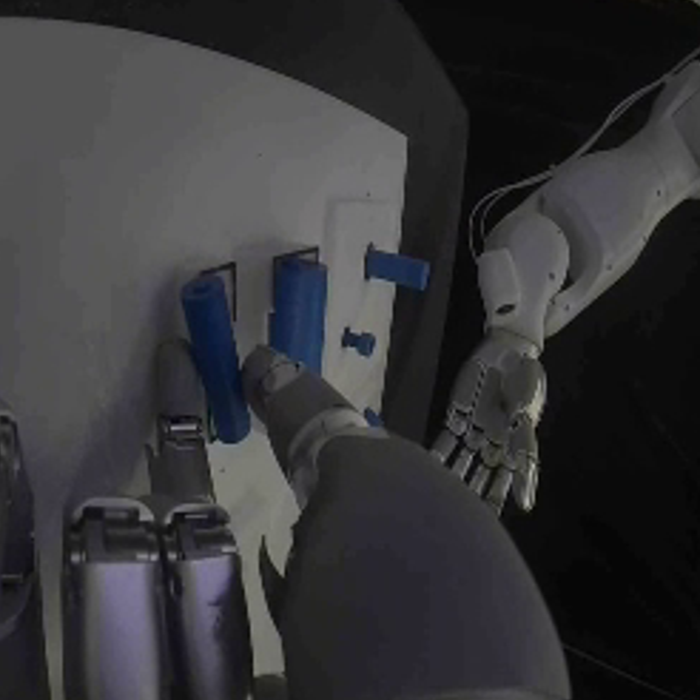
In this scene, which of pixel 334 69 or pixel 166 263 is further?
pixel 334 69

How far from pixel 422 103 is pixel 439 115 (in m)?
0.09

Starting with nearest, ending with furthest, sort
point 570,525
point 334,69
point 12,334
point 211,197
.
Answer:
point 12,334
point 211,197
point 334,69
point 570,525

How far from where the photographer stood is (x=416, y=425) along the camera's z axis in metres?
0.66

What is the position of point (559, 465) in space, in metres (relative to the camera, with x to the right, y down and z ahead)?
(0.511, 0.193, 0.854)

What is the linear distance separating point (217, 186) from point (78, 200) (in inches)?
2.38

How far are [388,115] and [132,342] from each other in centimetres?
26.1

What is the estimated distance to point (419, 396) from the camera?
62.7 centimetres

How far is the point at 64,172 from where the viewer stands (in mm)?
84

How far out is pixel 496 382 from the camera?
1.264 feet

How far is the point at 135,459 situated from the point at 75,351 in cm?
4.3

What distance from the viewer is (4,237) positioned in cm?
7.0

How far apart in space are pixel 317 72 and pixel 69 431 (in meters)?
0.19

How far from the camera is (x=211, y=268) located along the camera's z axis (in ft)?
0.43

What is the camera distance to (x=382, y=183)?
1.006ft

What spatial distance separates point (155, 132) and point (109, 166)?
21 mm

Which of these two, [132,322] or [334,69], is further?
[334,69]

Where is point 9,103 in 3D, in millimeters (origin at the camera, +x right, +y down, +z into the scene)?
(-79, -57, 66)

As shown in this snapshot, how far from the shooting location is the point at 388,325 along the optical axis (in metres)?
0.38

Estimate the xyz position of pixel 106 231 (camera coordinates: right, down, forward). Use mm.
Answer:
(-71, -32, 100)

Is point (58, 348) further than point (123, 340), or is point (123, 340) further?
point (123, 340)

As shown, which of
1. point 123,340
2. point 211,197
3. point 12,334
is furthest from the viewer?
point 211,197

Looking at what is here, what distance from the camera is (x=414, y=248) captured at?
1.421 feet
